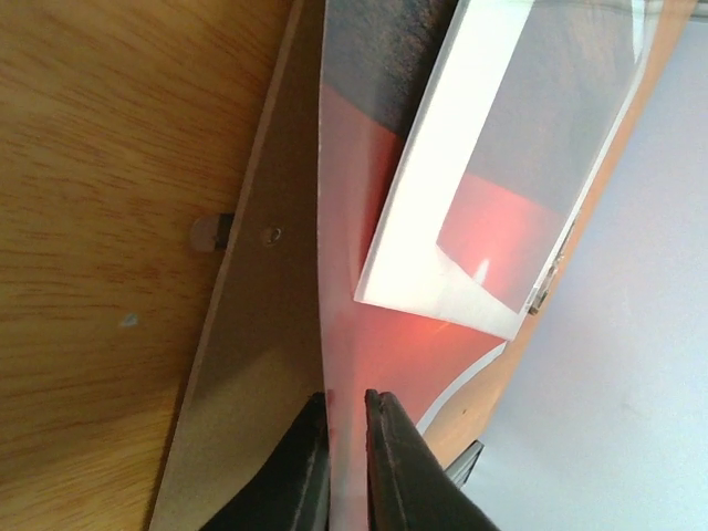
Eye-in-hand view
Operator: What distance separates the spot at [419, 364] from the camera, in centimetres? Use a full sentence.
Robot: The spot at [419, 364] has a depth from the camera of 24cm.
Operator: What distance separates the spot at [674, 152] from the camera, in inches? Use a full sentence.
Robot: From where the picture was taken, the spot at [674, 152] is about 24in away.
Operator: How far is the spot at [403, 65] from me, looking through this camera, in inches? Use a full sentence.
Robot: The z-distance from the camera to the spot at [403, 65] is 5in.
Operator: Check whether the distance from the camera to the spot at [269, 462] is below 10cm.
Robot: Yes
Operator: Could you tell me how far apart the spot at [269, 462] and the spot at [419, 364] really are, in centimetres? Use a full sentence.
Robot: A straight line from the spot at [269, 462] to the spot at [419, 364] would be 18cm long.
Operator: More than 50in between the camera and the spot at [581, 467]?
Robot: No
